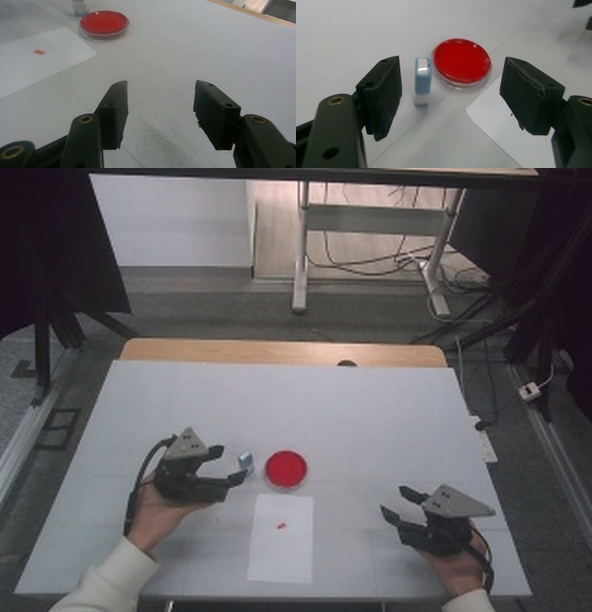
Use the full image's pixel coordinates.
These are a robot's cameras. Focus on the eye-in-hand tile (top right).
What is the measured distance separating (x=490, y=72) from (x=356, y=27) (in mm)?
210

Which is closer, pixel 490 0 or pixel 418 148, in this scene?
pixel 418 148

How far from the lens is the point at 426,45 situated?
246 mm

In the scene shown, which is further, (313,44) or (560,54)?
(560,54)

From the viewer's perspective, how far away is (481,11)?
320 mm

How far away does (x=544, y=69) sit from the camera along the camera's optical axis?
0.815 feet

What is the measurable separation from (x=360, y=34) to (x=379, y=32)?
26mm

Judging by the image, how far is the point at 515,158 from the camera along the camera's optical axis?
6.57 inches

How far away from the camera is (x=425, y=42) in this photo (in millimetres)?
249

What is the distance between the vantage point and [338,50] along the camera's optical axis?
221 millimetres

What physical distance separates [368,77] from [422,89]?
7.9 centimetres

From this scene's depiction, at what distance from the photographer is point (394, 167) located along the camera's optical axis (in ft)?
0.487

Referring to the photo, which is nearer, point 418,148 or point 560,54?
point 418,148

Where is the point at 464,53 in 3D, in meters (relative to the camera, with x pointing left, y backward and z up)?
(-0.028, -0.227, 0.041)

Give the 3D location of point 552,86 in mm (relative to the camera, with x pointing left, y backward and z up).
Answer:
(-50, -77, -1)

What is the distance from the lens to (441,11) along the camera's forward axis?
0.997 ft

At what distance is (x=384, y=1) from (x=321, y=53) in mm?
149
